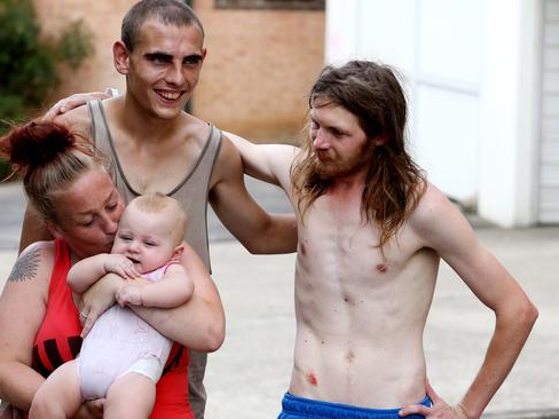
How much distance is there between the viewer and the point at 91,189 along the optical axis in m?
4.75

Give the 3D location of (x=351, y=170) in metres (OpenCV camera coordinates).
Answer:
(0.17, -0.09, 5.04)

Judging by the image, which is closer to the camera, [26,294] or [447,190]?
[26,294]

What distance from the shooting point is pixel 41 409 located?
4.63 m

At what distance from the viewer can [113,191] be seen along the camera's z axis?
4830 millimetres

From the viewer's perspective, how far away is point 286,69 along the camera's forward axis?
25.0 meters

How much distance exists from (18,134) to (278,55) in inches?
794

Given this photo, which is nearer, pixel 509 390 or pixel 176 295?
pixel 176 295

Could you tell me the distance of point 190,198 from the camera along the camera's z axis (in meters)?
5.48

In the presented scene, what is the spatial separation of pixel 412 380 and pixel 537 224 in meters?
12.0

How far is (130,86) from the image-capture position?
5.39 meters

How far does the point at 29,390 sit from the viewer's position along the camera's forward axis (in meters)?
4.70

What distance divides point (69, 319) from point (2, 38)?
16749 millimetres

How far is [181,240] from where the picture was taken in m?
4.91

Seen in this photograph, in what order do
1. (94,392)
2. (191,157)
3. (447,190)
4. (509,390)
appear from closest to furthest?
(94,392)
(191,157)
(509,390)
(447,190)

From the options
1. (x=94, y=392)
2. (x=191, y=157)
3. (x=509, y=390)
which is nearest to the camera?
(x=94, y=392)

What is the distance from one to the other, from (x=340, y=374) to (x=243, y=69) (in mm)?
19674

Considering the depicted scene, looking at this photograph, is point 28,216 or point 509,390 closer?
point 28,216

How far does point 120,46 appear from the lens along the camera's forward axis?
545 centimetres

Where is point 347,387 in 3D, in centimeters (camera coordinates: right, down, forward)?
(16, 43, 505)

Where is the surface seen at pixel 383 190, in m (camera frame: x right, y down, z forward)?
(0.25, -0.04, 4.98)

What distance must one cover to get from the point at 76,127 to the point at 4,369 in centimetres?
92

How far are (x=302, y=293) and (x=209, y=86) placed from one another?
19.3 m
